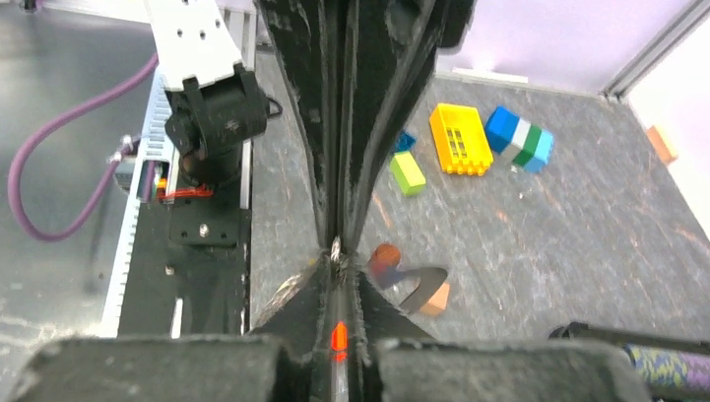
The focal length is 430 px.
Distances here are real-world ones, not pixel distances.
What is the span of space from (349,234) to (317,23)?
0.064 m

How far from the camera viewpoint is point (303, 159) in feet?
1.781

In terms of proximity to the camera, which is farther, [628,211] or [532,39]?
[532,39]

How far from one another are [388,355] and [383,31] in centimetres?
8.6

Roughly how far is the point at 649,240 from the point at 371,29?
687 millimetres

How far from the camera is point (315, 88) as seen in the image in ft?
0.372

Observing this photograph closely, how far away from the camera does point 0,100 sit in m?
0.470

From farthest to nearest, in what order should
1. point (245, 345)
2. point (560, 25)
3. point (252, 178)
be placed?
point (560, 25)
point (252, 178)
point (245, 345)

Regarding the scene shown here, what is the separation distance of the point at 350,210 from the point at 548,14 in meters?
0.740

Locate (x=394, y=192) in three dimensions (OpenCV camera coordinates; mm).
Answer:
(51, -10, 552)

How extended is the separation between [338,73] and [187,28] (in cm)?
29.4

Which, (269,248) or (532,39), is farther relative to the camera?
(532,39)

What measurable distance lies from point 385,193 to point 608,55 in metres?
0.569

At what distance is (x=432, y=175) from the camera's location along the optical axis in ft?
1.923

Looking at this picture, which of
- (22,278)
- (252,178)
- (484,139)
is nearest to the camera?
(22,278)

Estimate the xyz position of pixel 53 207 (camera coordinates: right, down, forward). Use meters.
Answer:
(-0.306, 0.007, 0.422)

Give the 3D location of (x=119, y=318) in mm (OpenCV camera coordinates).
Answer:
(-217, 109, 382)

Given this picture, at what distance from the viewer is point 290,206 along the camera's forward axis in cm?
50.0

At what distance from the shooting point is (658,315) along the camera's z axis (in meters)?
0.558

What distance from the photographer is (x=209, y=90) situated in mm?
373

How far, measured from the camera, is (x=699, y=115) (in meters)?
0.725

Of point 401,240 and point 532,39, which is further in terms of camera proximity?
point 532,39

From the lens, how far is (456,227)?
54.9 cm
